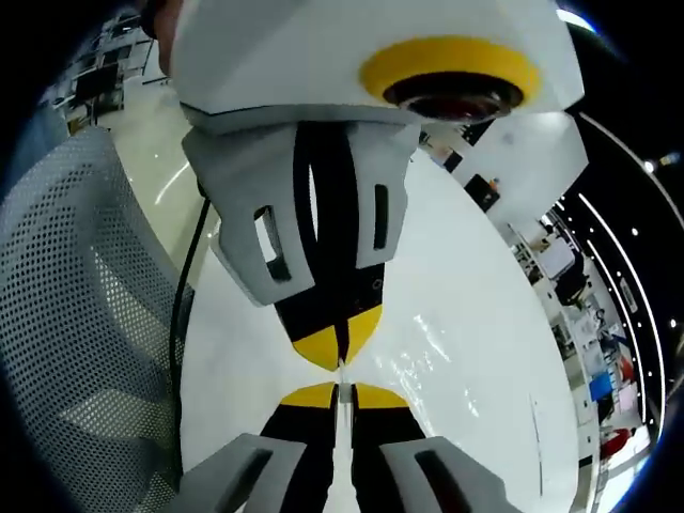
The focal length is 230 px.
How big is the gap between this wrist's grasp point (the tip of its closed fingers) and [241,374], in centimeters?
9.7

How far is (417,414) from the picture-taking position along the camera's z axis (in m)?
0.196

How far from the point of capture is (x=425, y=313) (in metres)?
0.302

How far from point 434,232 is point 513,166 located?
208.8cm

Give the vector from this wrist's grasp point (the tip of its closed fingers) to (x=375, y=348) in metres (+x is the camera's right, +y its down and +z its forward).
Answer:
(0.024, 0.025, 0.099)

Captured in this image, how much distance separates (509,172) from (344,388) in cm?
251.0

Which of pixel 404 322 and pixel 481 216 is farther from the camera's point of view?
pixel 481 216

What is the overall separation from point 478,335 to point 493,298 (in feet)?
0.607

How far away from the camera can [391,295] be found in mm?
291

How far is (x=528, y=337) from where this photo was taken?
0.457 metres

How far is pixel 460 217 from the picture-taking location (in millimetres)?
725

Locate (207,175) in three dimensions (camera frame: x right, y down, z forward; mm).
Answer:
(-39, -28, 52)

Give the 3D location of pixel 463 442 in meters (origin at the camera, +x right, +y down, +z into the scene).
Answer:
(0.149, 0.210, 0.189)

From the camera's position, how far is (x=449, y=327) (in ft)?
1.012

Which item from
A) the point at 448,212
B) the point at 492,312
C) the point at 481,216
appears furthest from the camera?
the point at 481,216

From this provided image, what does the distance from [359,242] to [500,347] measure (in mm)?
431

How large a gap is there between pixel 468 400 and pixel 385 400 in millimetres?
241

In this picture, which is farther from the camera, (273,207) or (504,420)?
(504,420)

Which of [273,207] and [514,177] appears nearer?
[273,207]

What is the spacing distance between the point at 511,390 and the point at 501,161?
235.4cm

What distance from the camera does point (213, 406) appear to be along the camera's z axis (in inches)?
4.90

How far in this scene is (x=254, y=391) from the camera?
148 millimetres

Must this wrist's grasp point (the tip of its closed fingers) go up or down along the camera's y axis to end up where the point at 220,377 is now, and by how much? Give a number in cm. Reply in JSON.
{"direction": "down", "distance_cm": 2.5}

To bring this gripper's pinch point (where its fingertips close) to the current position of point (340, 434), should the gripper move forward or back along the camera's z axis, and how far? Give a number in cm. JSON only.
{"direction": "forward", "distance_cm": 2.6}

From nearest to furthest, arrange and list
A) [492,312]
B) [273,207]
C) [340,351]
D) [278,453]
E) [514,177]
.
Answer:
[278,453] → [273,207] → [340,351] → [492,312] → [514,177]

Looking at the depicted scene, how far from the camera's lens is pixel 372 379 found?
20.2 cm

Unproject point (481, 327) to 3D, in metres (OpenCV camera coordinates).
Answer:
(0.259, 0.101, 0.354)
